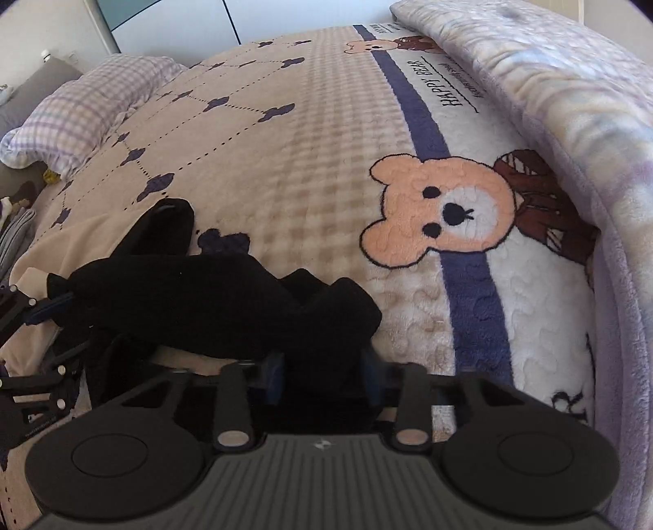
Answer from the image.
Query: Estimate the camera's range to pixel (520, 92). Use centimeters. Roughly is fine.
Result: 18 centimeters
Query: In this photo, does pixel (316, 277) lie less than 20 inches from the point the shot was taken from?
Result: yep
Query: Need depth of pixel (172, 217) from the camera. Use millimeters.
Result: 258 millimeters
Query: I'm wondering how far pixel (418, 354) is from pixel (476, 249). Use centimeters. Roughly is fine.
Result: 8 centimeters
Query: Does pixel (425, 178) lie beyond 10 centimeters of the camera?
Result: yep
